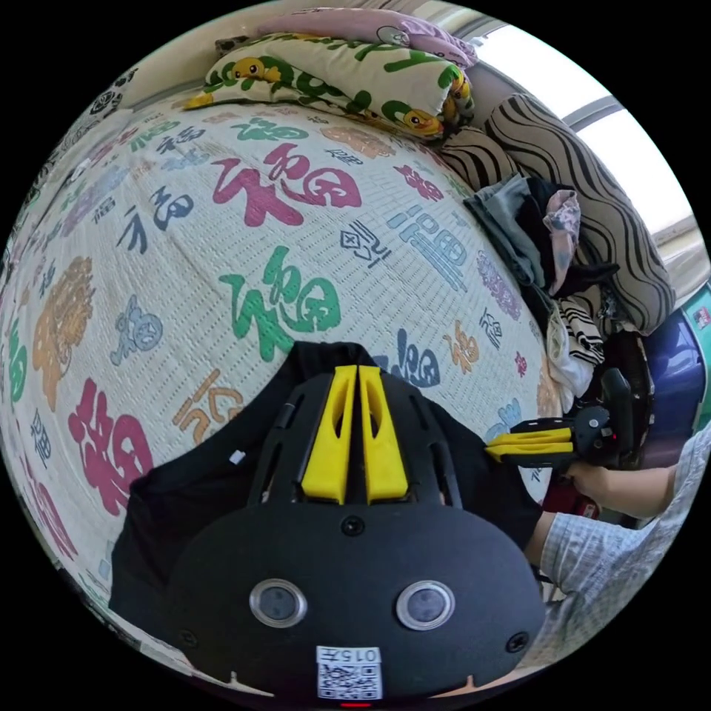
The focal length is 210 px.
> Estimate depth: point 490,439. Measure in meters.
Point 490,439 sits about 0.244 meters away.
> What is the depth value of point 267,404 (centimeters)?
Roughly 14.7 centimeters.
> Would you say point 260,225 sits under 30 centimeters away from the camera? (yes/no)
Yes
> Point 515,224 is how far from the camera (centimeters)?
The camera is 35.3 centimeters from point 515,224.
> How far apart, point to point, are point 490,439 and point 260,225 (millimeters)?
Straight line: 388 millimeters.
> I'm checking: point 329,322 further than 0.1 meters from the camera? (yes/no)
Yes
